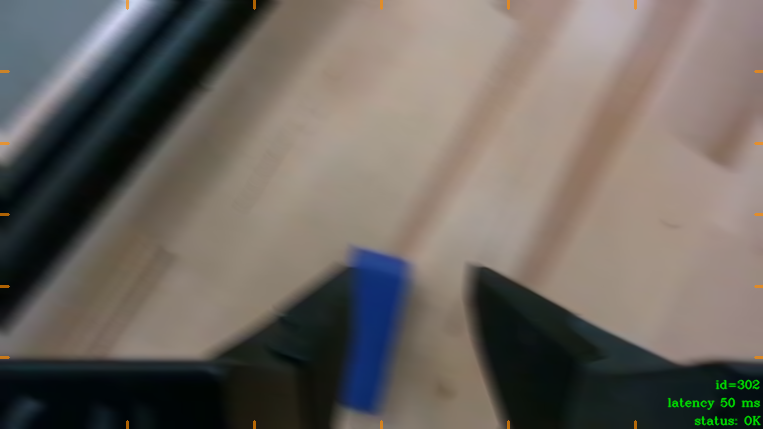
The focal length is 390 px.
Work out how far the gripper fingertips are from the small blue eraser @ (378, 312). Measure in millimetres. Approx. 18mm
